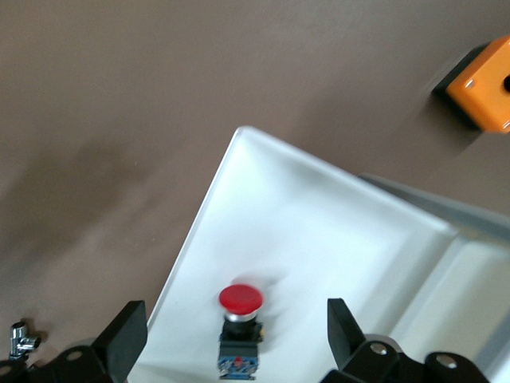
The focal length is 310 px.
lateral offset of the orange holed cube from the gripper fingers?
9.8 in right
How far in front of the tool tip does the orange holed cube sit along the approach axis, ignoring sideways offset?
approximately 7.2 in
In the gripper frame, what's the up/down move from the current aim to the orange holed cube?
6.0 in up
If the gripper moves 7.7 in in the direction it points, is it still short of the red-capped button seen at <240, 299>, or not? Write 1 for yes and 0 for no.
0
